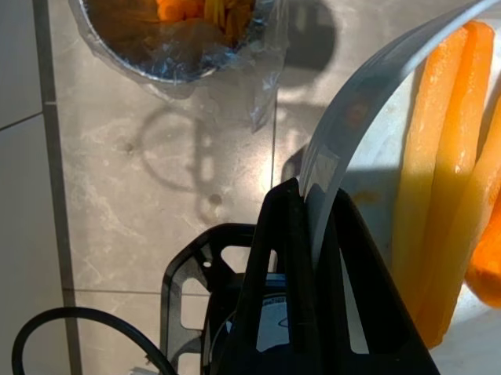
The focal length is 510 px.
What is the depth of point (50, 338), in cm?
85.7
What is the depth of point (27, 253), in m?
0.74
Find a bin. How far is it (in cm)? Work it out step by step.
Location: (171, 52)
Edge pixels: (79, 32), (287, 32)
Apparent span = 287 − 79 = 208 px
True span ≈ 22.4 cm
Distance = focal length × true span ÷ apparent span = 510 × 22.4 ÷ 208 = 54.9 cm
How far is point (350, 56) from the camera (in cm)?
82.8
